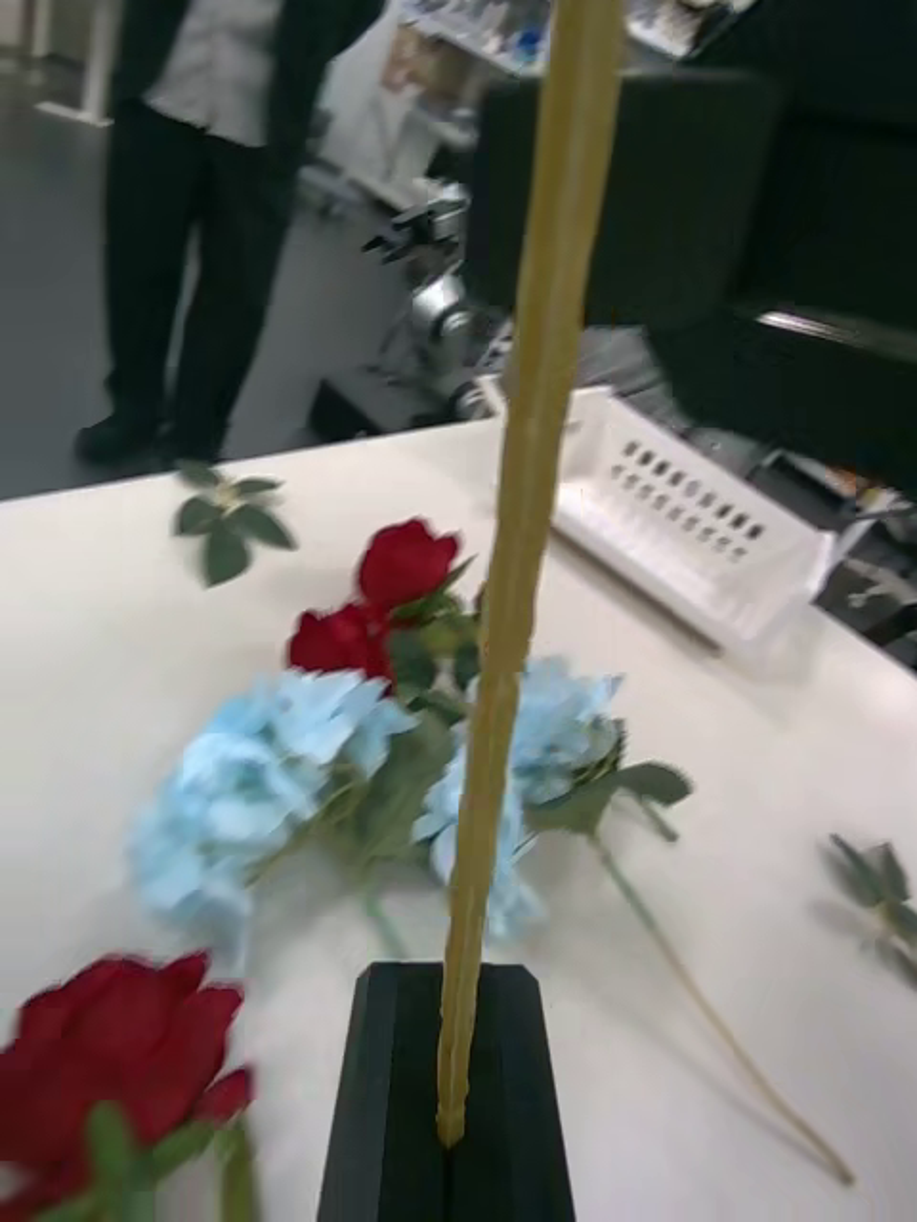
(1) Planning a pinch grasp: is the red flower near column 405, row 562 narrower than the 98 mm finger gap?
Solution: yep
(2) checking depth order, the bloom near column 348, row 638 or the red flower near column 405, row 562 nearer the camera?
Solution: the bloom
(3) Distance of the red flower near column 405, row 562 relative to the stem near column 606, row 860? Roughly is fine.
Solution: 245 mm
